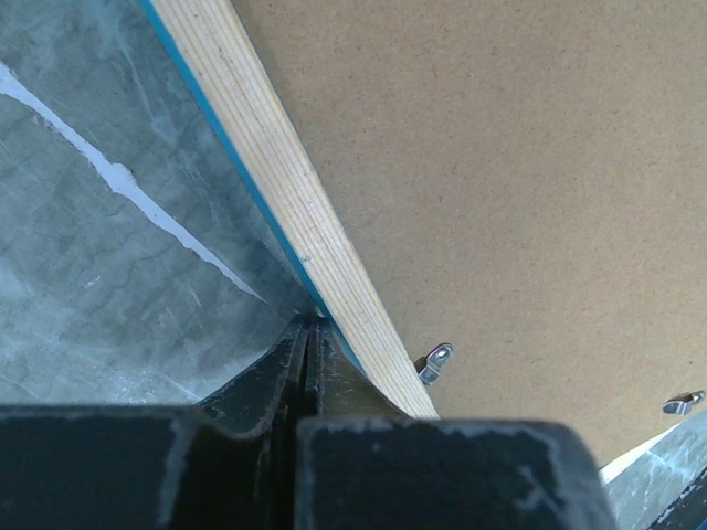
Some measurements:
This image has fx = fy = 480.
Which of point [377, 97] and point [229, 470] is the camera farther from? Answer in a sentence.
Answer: When point [377, 97] and point [229, 470] are compared by camera distance, the farther is point [377, 97].
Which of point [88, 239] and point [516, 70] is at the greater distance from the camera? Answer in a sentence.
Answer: Of point [88, 239] and point [516, 70], the more remote from the camera is point [516, 70].
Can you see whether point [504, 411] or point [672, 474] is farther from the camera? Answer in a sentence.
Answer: Of point [504, 411] and point [672, 474], the one with the larger depth is point [672, 474].
